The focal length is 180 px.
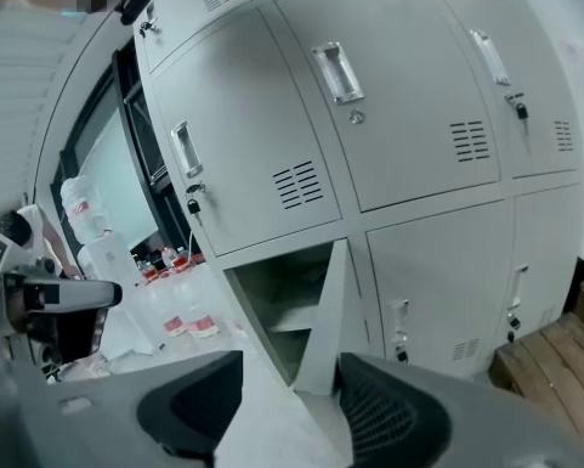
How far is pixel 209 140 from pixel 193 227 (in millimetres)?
176

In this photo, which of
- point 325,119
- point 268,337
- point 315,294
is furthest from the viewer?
point 315,294

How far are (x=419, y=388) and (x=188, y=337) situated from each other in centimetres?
108.8

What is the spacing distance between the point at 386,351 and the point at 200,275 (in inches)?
28.37

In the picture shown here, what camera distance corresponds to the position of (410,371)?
0.056 metres

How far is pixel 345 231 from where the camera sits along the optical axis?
11.67 inches

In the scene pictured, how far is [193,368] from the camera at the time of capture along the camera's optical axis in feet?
0.184

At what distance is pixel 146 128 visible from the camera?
3.817ft

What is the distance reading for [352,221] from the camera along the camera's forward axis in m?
0.289

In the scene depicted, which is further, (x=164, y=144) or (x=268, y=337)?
(x=268, y=337)

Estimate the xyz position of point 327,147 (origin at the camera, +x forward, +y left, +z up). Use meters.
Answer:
(0.269, -0.053, 0.132)

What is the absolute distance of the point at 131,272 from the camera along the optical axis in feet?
3.246

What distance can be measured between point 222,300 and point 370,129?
29.15 inches

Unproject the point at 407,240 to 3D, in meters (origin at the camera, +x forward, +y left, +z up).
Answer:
(0.275, -0.190, -0.006)

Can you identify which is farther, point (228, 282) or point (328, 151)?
point (228, 282)

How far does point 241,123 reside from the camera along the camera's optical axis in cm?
28.5

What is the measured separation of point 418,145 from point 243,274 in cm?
43.5

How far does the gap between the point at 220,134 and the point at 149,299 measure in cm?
94.6

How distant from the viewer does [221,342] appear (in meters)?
0.718

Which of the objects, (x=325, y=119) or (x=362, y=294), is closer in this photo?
(x=325, y=119)

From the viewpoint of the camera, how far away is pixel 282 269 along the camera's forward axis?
709mm

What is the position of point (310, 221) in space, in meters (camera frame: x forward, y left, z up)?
(0.306, -0.030, 0.021)

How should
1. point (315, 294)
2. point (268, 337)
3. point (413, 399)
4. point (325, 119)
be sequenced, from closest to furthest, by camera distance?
point (413, 399), point (325, 119), point (268, 337), point (315, 294)
